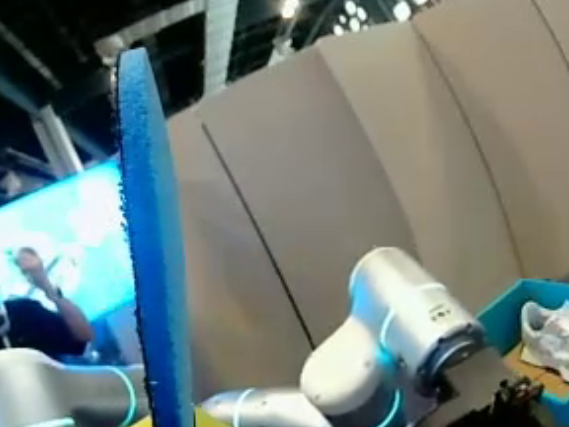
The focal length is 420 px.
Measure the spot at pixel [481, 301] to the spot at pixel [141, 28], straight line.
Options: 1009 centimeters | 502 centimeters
502 centimeters
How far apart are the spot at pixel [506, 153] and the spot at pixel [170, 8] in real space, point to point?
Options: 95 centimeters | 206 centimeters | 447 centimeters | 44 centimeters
447 centimeters
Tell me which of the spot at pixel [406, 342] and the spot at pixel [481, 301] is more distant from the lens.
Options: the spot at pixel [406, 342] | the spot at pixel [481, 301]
the spot at pixel [481, 301]
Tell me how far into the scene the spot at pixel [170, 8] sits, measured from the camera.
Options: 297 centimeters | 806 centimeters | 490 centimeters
490 centimeters
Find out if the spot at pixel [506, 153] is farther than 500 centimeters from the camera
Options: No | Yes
No
